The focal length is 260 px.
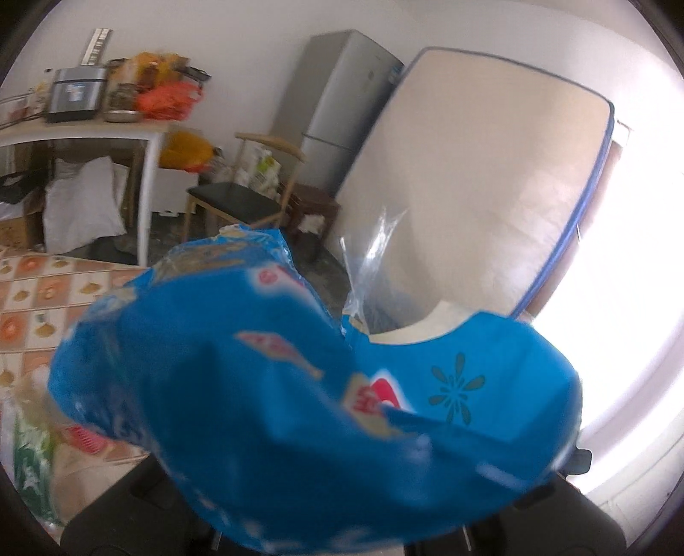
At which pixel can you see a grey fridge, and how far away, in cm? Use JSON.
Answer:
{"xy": [342, 107], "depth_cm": 162.8}

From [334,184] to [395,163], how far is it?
0.591 meters

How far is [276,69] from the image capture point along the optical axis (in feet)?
5.507

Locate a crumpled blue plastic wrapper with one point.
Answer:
[325, 411]

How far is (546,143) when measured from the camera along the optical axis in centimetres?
94.0

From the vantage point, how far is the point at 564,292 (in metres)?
1.705

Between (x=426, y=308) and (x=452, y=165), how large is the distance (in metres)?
0.824

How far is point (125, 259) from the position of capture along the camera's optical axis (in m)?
0.996

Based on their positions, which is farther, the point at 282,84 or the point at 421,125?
the point at 282,84

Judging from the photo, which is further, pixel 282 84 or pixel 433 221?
pixel 282 84

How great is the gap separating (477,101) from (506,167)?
1.630 ft

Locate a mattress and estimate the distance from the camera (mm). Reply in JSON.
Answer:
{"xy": [470, 193], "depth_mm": 1242}

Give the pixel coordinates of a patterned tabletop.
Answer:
[43, 291]

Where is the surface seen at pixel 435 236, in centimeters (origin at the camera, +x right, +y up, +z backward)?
(50.3, 19.7, -137.3)

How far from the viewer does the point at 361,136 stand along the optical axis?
1.865m

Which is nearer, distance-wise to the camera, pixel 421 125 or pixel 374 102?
pixel 421 125

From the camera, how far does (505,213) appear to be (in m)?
1.114

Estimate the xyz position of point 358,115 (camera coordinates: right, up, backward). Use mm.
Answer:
(118, 1183, -1731)

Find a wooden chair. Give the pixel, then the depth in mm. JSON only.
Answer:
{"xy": [231, 201], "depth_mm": 1132}

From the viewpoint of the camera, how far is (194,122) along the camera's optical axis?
63.67 inches

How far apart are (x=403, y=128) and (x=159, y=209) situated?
1728mm

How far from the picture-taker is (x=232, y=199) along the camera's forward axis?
114.9 cm

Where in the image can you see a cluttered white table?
(86,128)
